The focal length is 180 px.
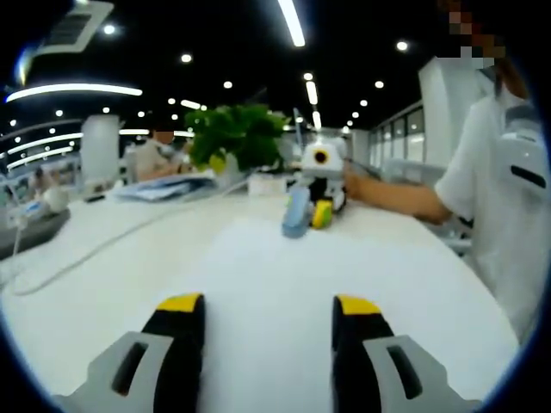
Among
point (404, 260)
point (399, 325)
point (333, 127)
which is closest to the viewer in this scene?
point (399, 325)

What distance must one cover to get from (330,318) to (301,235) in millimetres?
133

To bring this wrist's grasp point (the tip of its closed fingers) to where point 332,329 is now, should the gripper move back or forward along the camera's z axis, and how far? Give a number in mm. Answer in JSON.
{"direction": "back", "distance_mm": 33}

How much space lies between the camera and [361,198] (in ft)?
1.284

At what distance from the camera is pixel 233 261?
0.172 metres

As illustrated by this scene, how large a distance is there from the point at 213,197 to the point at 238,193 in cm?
7.7

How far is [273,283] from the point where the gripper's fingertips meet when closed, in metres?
0.020

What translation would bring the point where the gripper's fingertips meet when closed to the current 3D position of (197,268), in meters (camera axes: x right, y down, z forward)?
(-0.070, 0.002, 0.032)

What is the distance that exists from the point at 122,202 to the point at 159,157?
3.304ft

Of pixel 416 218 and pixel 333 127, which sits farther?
pixel 333 127

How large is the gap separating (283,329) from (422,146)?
4.362 meters

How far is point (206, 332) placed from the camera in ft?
0.292

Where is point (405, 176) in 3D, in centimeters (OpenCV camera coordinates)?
(49.3, -13.7, 55.9)

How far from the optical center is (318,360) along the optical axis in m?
0.073

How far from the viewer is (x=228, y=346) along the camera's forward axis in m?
0.082

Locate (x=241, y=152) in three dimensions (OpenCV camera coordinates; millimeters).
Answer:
(-85, -150, 437)

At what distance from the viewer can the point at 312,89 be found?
371.8cm

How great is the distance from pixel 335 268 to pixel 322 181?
206 millimetres

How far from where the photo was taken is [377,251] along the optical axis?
18.9 centimetres

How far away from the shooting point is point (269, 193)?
0.470 metres

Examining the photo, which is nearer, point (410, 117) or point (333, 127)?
point (410, 117)

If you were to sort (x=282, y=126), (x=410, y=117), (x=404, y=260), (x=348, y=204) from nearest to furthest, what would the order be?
(x=404, y=260)
(x=348, y=204)
(x=282, y=126)
(x=410, y=117)

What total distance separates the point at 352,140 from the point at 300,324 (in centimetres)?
679.7

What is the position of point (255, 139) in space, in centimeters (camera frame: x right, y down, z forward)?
(-5.0, -18.1, 42.9)

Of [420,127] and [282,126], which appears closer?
[282,126]

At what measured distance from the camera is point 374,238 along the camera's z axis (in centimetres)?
22.5

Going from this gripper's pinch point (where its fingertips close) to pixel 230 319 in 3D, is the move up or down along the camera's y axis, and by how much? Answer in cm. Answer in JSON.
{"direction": "down", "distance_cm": 1.9}
